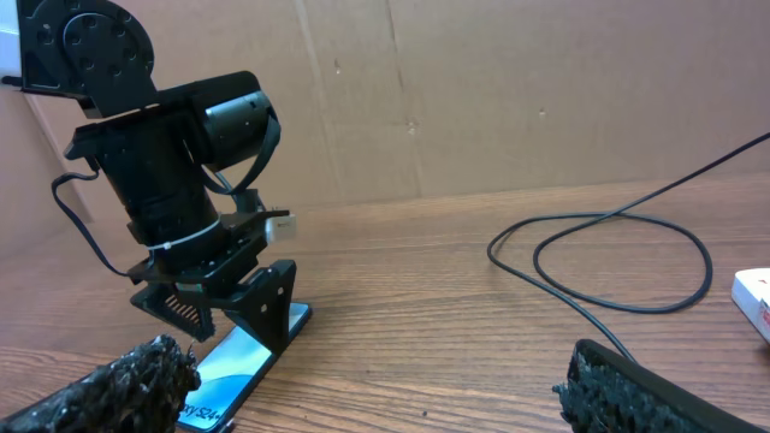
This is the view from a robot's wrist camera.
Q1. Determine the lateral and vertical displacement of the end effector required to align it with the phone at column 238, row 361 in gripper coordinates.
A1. 0.137 meters to the left and 0.208 meters down

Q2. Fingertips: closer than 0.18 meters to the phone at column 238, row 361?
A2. no

